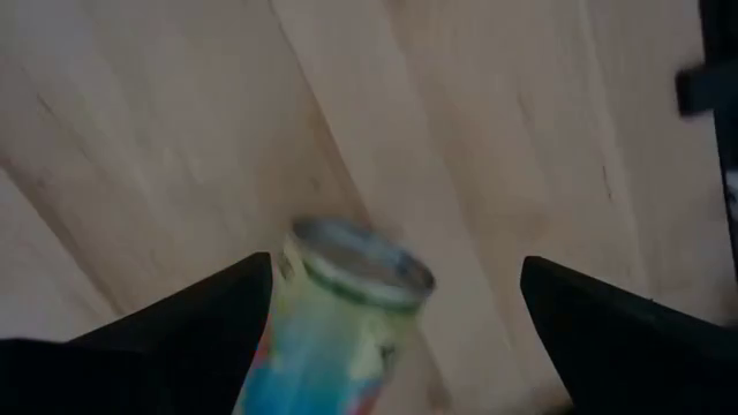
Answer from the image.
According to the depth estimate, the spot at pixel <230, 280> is 8 centimeters from the camera.
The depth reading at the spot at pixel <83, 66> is 16 centimeters.
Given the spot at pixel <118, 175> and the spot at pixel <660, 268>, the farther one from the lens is the spot at pixel <660, 268>.
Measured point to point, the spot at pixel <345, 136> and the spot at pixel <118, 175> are 11 centimeters apart.
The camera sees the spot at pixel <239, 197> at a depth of 18 centimeters.
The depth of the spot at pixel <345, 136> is 18 centimeters.
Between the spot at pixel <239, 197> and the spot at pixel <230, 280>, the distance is 11 centimeters.
